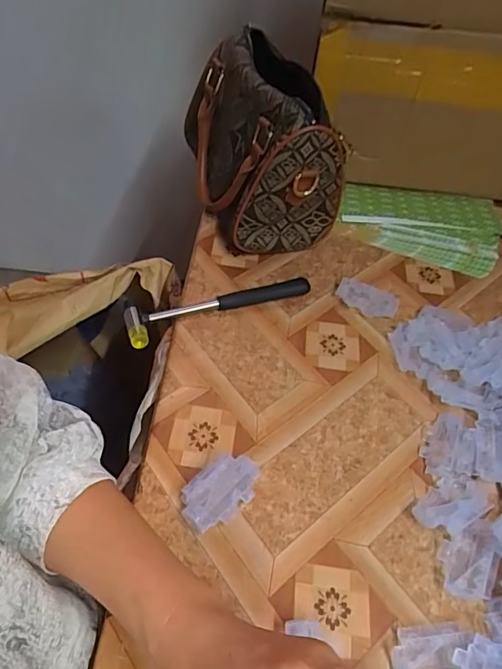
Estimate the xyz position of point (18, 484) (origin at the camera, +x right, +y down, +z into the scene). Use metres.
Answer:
(-0.145, 0.094, 0.286)

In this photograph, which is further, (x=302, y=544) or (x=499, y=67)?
(x=499, y=67)

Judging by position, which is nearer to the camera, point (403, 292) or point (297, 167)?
point (297, 167)

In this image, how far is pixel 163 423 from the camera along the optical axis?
1.448 ft

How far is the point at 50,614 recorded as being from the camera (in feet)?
0.863

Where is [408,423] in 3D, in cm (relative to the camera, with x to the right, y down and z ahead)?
(15.3, 8.8, 47.1)

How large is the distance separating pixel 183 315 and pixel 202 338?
0.040 meters

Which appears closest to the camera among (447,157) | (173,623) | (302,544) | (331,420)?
(173,623)

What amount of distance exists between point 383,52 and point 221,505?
574 mm

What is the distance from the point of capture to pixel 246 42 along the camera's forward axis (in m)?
0.624

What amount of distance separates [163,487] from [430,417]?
26.6 centimetres

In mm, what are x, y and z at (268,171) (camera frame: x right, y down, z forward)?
(17, -170, 537)

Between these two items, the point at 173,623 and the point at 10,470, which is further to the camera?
the point at 10,470

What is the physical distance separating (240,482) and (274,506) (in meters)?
0.041

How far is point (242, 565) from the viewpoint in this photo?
0.366 metres

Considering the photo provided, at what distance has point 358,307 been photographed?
22.59 inches

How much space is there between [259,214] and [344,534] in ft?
1.166

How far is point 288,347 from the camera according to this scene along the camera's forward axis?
524 mm

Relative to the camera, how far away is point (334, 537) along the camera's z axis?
0.386m

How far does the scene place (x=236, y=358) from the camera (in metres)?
0.505

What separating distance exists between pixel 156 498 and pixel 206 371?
0.144 m

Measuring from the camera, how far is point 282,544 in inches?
14.88

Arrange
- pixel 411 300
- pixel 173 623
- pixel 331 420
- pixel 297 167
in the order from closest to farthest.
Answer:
pixel 173 623, pixel 331 420, pixel 297 167, pixel 411 300
